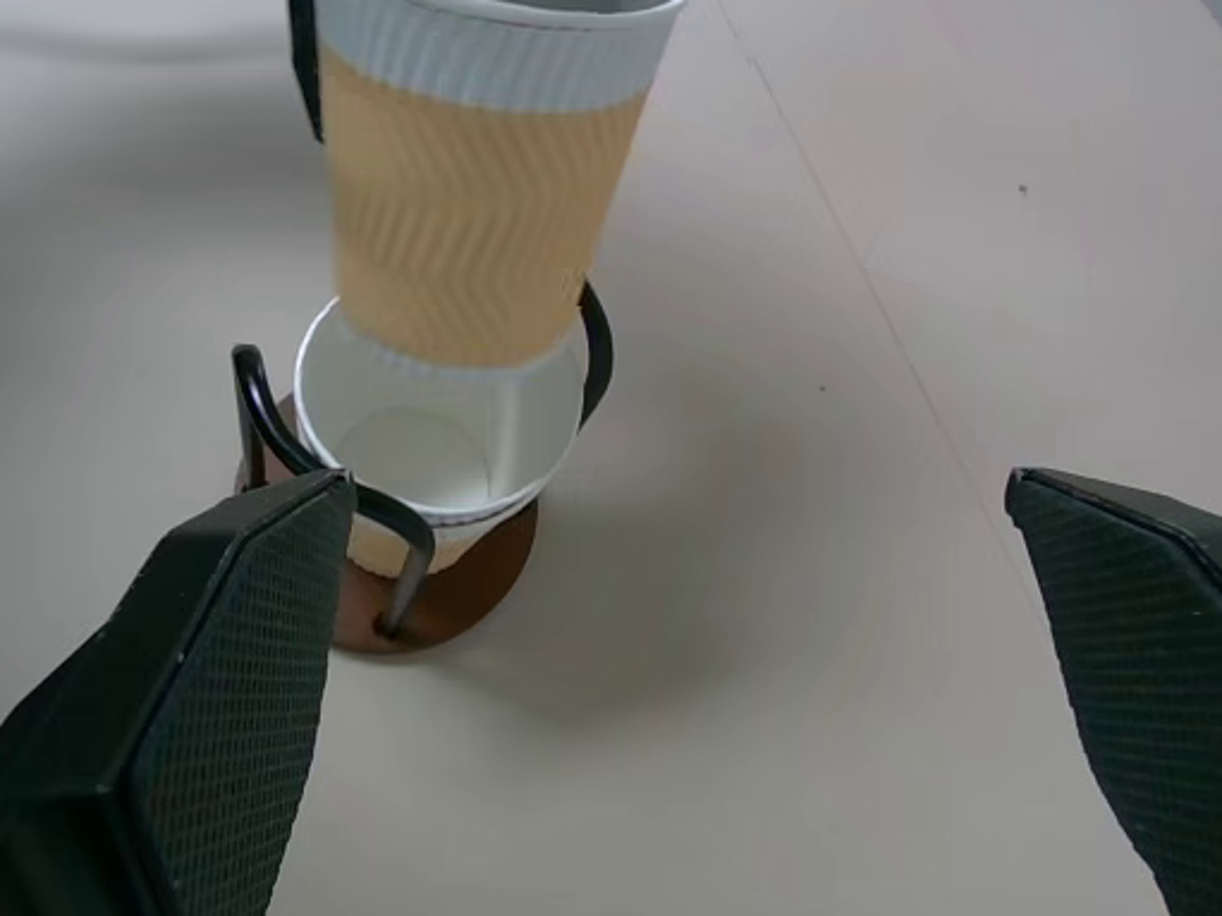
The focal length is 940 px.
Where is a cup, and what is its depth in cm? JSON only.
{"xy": [484, 106], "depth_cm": 16.5}
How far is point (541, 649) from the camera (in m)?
0.32
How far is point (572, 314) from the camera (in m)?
0.23
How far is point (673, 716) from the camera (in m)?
0.32
